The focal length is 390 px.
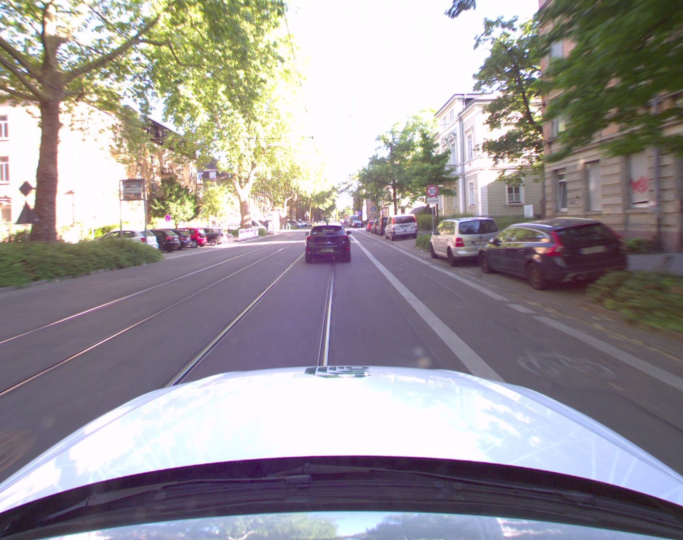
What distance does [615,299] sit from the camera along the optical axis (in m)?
6.68

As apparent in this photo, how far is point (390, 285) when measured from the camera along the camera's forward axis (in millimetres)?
9404

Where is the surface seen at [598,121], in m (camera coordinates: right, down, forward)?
(5.22, -2.98, 7.74)

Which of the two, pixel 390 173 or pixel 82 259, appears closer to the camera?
pixel 82 259

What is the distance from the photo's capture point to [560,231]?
8.40 meters

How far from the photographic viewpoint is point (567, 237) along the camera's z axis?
8343 millimetres

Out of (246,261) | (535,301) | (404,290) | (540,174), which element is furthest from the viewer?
(540,174)

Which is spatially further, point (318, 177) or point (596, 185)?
point (318, 177)

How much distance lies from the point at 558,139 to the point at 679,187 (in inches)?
295

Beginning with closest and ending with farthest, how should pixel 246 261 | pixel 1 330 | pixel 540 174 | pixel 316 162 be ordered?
1. pixel 1 330
2. pixel 246 261
3. pixel 540 174
4. pixel 316 162

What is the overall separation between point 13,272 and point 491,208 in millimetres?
27781

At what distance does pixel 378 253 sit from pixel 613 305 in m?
12.2

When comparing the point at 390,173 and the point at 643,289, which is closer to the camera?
the point at 643,289

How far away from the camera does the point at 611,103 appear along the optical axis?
554 cm

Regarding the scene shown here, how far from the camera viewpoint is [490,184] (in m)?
28.9

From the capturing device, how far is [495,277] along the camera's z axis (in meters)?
10.7

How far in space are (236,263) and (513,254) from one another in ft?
32.4

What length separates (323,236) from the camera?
45.4 feet

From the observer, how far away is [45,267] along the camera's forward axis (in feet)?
38.0

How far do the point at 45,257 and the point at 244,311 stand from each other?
8.84 metres

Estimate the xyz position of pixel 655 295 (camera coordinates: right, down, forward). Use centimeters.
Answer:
(453, 32, 586)

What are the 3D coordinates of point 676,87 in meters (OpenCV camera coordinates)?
(4.36, -2.35, 4.93)

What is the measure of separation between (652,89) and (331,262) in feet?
34.6
